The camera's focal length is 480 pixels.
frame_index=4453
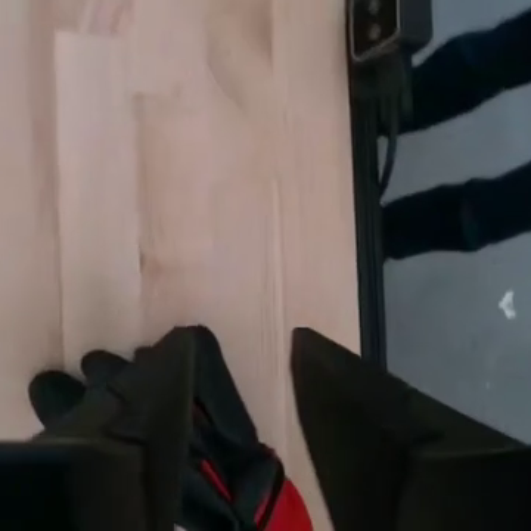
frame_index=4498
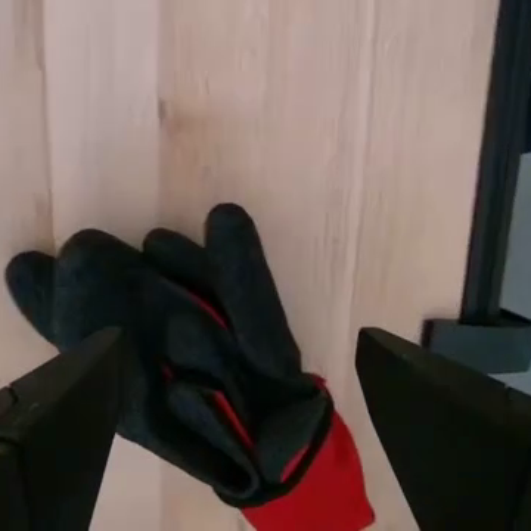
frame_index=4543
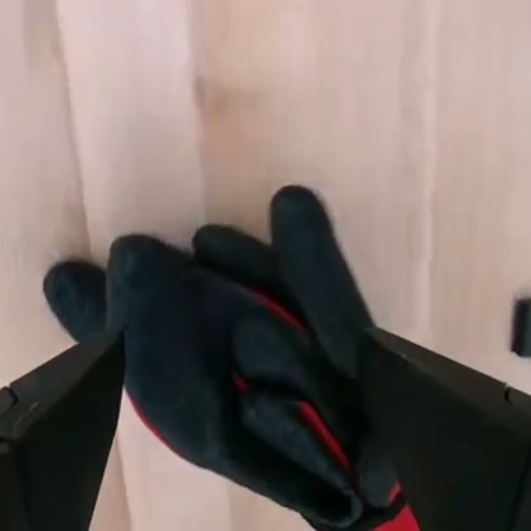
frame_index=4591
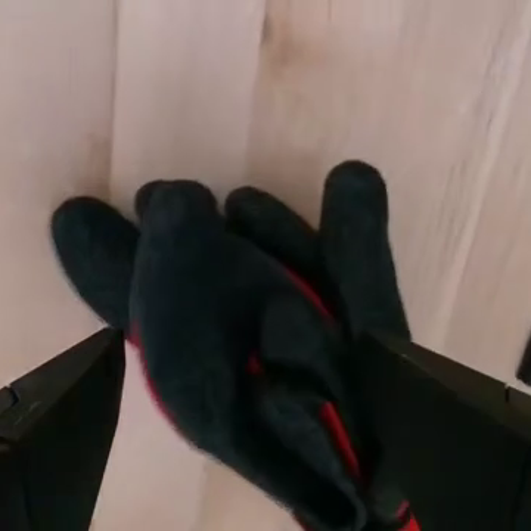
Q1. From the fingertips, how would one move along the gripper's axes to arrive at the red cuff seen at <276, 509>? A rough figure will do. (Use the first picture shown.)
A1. right by 3 cm, down by 15 cm, forward by 10 cm

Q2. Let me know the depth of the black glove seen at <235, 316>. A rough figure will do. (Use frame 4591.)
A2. 14 cm

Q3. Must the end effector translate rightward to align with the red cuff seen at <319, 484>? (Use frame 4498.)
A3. yep

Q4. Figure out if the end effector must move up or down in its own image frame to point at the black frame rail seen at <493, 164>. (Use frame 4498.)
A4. up

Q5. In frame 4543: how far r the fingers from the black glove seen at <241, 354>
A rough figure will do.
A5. 5 cm

